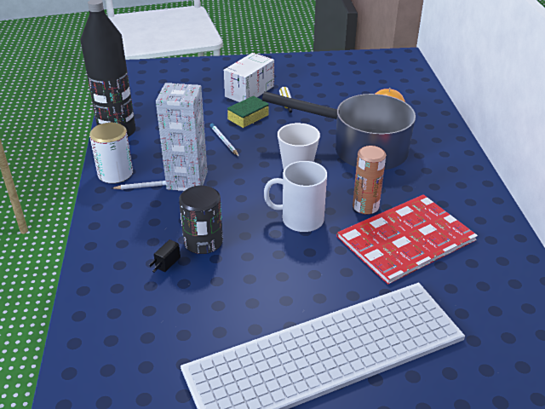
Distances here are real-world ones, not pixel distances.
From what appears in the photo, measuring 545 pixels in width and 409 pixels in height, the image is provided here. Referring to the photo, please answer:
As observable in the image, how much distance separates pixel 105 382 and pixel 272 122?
79.0 cm

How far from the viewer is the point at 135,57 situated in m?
2.548

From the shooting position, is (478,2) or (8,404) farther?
(8,404)

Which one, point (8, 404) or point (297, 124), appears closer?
point (297, 124)

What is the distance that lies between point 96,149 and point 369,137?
563 millimetres

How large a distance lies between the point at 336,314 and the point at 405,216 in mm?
302

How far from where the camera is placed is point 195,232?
1172 millimetres

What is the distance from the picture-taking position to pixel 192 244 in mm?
1195

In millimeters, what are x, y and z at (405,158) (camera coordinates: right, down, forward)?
(295, -103, 1444)

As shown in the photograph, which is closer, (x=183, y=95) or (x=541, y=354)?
(x=541, y=354)

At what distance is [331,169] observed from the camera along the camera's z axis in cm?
142.0

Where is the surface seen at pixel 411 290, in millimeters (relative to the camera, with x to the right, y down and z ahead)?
(238, 147, 1117)

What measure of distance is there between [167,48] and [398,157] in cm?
144.4

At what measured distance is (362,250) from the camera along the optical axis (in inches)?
47.30

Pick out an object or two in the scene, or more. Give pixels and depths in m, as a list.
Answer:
- mug (301, 198): 1.210 m
- pen (140, 185): 1.362 m

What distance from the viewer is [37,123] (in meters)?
3.010

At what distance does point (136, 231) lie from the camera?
126.0 centimetres

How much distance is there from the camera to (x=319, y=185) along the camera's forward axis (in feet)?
3.940
